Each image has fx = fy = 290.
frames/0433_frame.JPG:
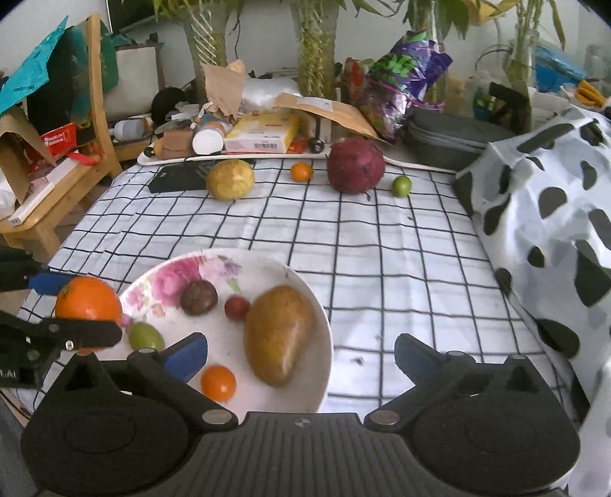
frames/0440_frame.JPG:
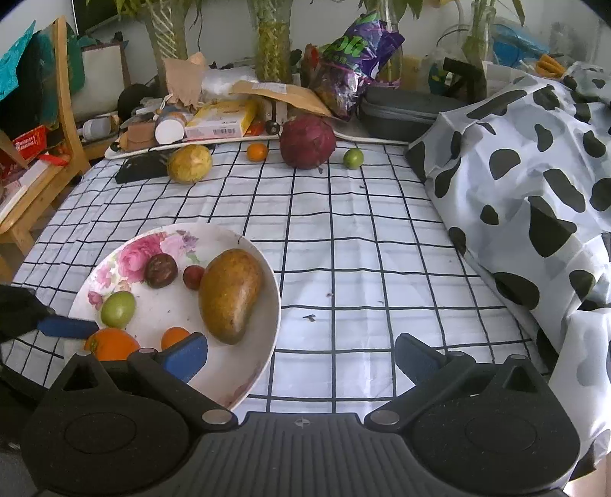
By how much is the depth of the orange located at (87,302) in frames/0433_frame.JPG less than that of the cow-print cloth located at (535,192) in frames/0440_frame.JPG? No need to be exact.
10 cm
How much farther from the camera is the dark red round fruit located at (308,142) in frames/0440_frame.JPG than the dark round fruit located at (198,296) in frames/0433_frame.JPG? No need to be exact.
10 cm
